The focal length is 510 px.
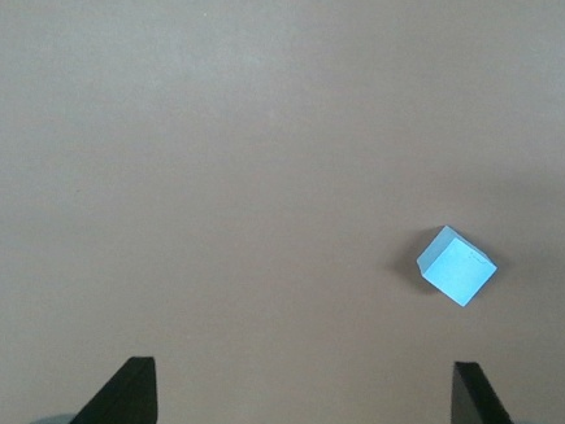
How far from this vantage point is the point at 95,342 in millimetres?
704

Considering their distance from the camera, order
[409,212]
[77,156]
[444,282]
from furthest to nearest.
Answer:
[77,156] > [409,212] > [444,282]

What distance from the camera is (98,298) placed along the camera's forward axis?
2.265ft

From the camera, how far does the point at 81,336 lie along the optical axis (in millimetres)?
705

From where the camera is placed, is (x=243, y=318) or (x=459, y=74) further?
(x=243, y=318)

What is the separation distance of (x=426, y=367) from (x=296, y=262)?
0.219 meters

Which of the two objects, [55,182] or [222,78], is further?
[55,182]

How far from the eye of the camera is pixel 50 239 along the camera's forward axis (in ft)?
2.242

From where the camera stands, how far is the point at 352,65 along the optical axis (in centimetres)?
58.4

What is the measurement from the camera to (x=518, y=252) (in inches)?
23.48

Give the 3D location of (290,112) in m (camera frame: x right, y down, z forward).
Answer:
(0.010, -0.120, 0.605)

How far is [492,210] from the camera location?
592 mm

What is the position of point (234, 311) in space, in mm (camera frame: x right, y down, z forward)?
(-61, 129, 666)

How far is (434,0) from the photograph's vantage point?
1.823ft

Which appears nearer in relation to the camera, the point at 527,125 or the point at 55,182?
the point at 527,125

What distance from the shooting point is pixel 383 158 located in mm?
599

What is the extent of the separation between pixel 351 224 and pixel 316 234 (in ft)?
0.149

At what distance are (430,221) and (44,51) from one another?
0.513m

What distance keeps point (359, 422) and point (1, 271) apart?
51.2 cm

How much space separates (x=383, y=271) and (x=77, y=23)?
1.570ft

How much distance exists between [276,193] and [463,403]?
50.2 cm

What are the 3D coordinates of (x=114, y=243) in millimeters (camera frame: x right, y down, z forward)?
(-213, 40, 672)

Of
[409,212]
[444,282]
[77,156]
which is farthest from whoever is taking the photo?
[77,156]
